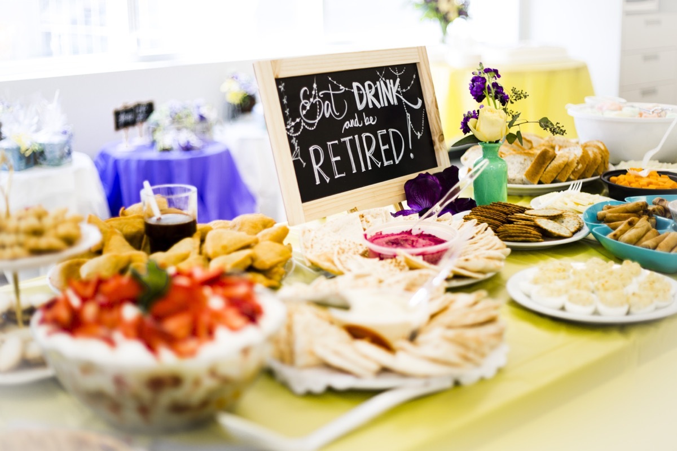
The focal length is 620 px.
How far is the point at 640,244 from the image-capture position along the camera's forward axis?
1.20m

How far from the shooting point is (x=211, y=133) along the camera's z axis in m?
3.82

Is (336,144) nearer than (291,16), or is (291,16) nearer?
(336,144)

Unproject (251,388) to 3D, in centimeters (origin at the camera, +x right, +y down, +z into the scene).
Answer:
(-10, 19, 71)

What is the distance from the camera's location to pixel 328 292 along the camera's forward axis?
831mm

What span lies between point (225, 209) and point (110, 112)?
1.30m

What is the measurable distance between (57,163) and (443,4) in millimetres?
2994

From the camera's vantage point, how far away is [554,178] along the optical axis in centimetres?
175

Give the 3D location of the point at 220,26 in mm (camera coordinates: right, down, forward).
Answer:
(-967, -1632, 5090)

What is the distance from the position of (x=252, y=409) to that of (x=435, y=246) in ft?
1.60

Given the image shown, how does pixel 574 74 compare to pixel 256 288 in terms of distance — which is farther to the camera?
pixel 574 74

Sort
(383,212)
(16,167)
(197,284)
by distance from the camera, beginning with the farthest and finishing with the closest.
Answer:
1. (16,167)
2. (383,212)
3. (197,284)

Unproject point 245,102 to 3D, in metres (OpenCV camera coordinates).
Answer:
(-0.70, -0.92, 4.68)

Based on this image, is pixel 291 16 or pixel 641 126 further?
pixel 291 16

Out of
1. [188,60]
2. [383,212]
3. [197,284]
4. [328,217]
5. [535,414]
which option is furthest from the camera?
[188,60]

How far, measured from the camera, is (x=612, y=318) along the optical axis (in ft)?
3.09

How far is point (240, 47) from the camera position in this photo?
5.20 metres

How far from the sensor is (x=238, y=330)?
0.64 metres

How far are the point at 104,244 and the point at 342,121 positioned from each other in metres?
0.60

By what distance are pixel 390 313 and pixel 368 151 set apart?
710mm

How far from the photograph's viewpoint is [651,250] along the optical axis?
1.15 m

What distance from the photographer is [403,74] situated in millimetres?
1542

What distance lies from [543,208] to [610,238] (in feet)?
0.65
